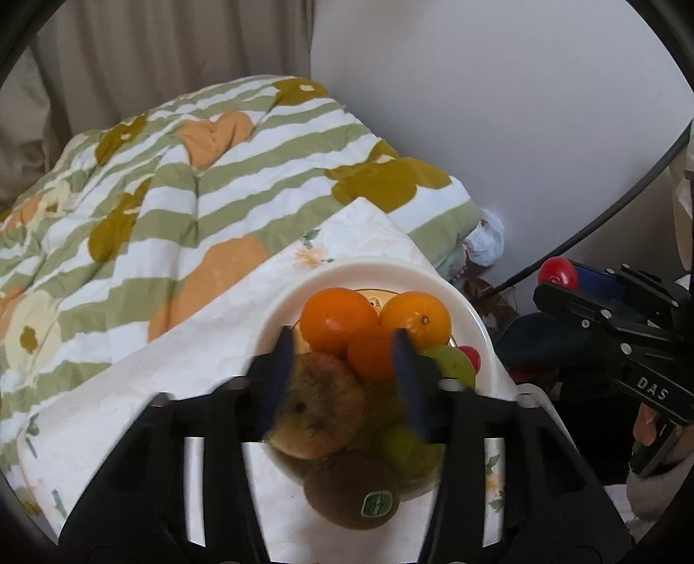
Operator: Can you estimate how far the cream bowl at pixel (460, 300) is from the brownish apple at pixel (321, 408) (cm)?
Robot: 15.0 centimetres
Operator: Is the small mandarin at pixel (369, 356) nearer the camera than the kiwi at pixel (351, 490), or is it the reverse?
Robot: the kiwi
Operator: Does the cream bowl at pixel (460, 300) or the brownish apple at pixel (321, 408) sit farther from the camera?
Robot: the cream bowl
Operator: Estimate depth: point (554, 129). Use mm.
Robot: 384 millimetres
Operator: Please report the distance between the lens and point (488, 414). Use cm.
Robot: 6.6 centimetres
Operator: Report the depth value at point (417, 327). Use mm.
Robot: 181 millimetres
